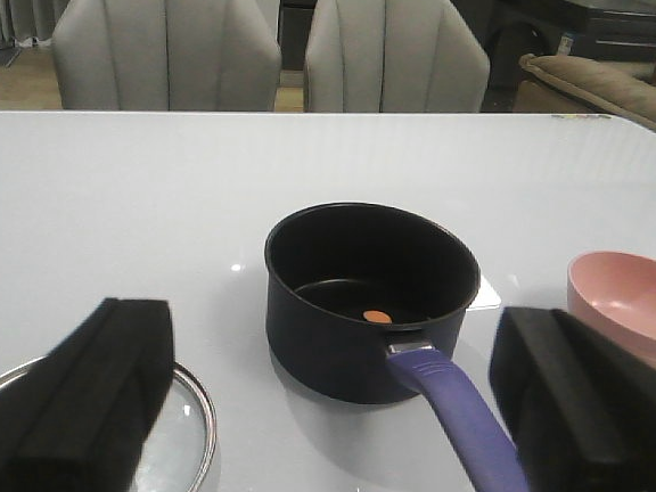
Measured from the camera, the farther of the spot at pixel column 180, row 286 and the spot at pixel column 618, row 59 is the spot at pixel column 618, row 59.
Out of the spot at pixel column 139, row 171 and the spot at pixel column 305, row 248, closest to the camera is the spot at pixel column 305, row 248.
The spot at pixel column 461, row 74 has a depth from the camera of 1.377 metres.
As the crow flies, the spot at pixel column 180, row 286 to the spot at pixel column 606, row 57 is 1.952 metres.
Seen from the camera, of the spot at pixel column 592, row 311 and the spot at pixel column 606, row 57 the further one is the spot at pixel column 606, row 57.
